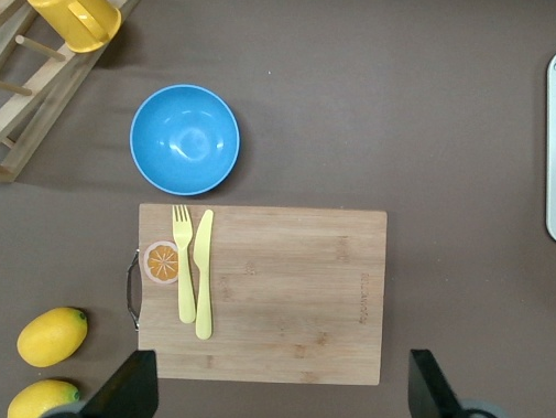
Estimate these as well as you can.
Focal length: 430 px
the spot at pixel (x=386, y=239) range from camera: 22.6 in
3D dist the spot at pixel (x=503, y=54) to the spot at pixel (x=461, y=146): 5.3 in
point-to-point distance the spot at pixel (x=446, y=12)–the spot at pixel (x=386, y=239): 12.4 in
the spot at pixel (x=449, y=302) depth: 22.6 in
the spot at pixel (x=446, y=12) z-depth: 21.5 in
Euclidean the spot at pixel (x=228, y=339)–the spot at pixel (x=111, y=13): 17.1 in
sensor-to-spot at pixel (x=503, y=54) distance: 21.4 in
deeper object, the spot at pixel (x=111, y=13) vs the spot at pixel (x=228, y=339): the spot at pixel (x=228, y=339)
